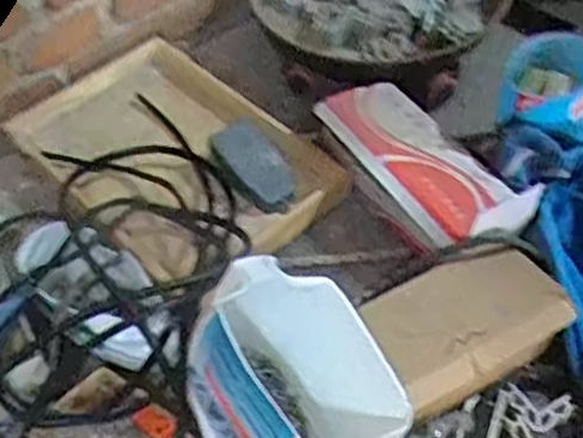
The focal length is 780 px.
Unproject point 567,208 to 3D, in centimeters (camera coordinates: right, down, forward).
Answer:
(28.8, -1.1, 82.6)

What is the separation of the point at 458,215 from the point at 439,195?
0.03 meters

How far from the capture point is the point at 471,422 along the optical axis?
72.4cm

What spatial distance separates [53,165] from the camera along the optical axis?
0.92m

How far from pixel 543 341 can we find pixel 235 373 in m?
0.29

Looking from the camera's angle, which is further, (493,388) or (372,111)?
(372,111)

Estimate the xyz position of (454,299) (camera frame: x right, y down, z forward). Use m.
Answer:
(0.153, 0.075, 0.738)

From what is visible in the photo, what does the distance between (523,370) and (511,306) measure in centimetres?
6.4

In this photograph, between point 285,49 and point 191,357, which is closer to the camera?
point 191,357

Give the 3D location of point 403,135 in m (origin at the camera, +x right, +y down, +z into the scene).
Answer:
(0.124, -0.093, 0.872)

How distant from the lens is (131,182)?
91.7cm

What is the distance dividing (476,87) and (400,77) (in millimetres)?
99

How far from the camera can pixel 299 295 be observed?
681mm

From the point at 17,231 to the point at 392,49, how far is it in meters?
0.50

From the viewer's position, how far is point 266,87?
1.07m

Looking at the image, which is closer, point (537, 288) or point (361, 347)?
point (361, 347)

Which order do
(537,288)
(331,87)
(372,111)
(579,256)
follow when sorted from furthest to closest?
1. (331,87)
2. (372,111)
3. (579,256)
4. (537,288)

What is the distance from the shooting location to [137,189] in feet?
2.97

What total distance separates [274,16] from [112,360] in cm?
49.8

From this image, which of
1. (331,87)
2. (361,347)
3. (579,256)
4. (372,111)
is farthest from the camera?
(331,87)

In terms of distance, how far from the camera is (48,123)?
988 millimetres

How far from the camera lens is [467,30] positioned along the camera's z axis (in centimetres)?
96.7

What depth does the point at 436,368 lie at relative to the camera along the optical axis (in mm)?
718
